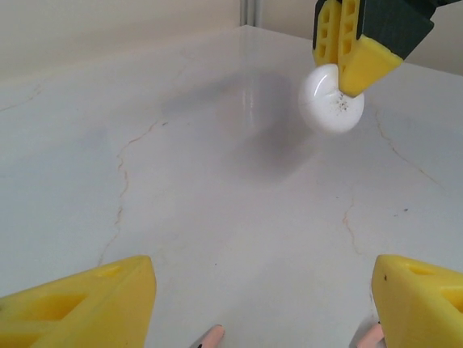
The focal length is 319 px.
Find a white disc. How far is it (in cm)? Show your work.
Position in the image: (330, 101)
Edges: (307, 78), (353, 126)
Size in pixels = sqrt((353 - 307)**2 + (126 - 78)**2) = 66 px
True size ~ 4.6 cm
Distance = focal length * true size / size in pixels = 319 * 4.6 / 66 = 22.2 cm
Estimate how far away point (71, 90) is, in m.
0.40
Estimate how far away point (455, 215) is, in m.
0.24
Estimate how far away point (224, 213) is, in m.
0.24
